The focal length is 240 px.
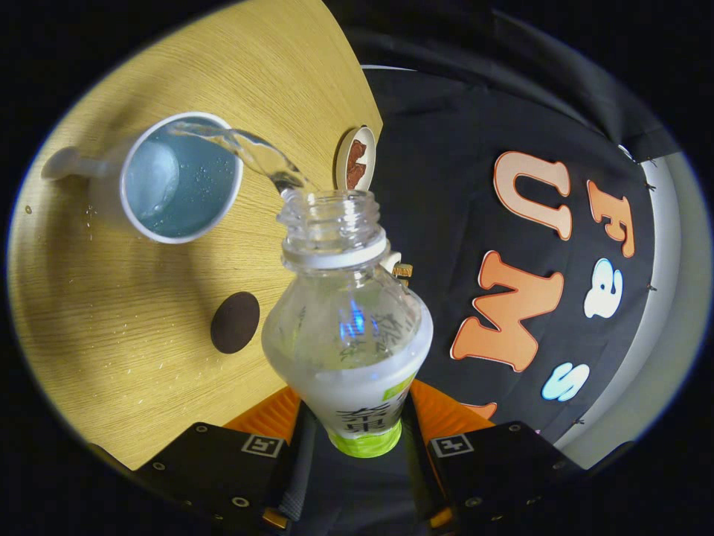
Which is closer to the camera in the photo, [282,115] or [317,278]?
[317,278]

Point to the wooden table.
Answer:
[123, 335]

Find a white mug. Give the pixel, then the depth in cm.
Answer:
(180, 179), 14.3 cm

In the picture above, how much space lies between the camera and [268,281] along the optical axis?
0.393 metres

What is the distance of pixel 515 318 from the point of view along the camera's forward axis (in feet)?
1.900

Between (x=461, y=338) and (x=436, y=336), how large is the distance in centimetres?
7.4

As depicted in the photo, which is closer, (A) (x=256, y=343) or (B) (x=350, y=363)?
(B) (x=350, y=363)

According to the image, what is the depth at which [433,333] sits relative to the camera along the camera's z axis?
63.7 centimetres

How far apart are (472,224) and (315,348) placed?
0.679 m

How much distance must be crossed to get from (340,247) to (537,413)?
99.6 centimetres

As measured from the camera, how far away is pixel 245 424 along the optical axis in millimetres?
78

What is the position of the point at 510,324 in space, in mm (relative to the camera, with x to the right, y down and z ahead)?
(440, 182, 582)

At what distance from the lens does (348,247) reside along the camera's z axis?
0.070 m

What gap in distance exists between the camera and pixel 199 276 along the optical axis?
23.2cm

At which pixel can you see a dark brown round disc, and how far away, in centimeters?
(234,321), 31.2 centimeters

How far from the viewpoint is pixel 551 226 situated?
568 millimetres

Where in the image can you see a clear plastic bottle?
(346, 327)

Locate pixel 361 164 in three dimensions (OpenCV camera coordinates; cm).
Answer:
(1.2, -30.7, 58.2)

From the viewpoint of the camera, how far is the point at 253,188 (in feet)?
0.932

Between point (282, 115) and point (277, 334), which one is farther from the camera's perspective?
point (282, 115)

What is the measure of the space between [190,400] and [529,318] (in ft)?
2.651
